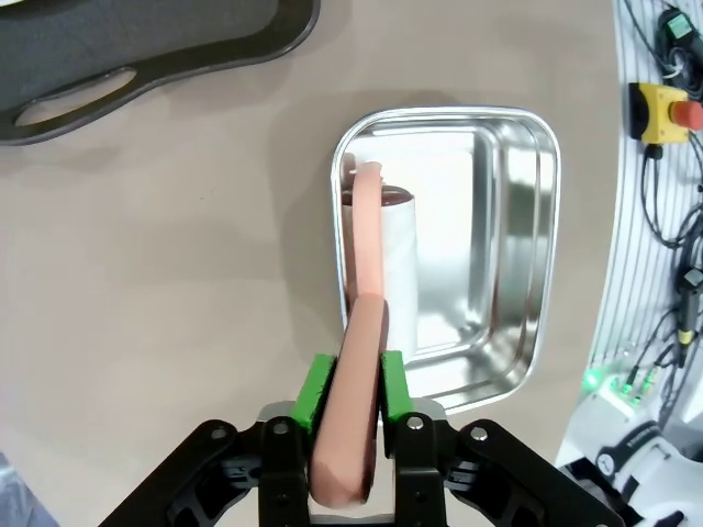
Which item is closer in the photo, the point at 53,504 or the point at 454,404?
the point at 454,404

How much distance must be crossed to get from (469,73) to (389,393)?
0.665 feet

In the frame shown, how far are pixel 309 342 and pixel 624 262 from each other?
0.497m

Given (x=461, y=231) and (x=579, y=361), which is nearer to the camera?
(x=461, y=231)

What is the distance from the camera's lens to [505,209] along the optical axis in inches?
9.76

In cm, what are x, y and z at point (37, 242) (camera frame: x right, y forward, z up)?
(-20.6, 20.6, 1.8)

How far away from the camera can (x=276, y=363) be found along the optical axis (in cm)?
27.1

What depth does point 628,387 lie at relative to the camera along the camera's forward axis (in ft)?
1.751

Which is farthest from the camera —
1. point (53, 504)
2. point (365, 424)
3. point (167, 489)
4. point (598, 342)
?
point (598, 342)

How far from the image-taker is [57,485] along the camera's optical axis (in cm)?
28.0

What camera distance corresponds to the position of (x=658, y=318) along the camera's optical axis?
571 millimetres

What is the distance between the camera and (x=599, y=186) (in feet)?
0.893

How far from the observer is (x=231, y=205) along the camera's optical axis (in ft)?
0.743

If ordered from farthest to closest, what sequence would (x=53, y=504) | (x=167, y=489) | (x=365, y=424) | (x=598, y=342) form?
(x=598, y=342), (x=53, y=504), (x=365, y=424), (x=167, y=489)

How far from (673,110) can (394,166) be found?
0.418m

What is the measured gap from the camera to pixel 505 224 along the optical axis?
0.824ft

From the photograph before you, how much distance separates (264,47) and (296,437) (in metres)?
0.176

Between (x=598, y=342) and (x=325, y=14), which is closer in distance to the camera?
(x=325, y=14)

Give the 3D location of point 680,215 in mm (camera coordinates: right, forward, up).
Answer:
(547, 495, 89)

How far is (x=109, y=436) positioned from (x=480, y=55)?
1.301ft

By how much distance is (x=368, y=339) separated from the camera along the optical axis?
0.151m

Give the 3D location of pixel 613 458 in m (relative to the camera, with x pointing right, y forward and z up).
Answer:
(0.409, 0.476, -0.294)

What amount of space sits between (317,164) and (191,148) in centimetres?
7.5
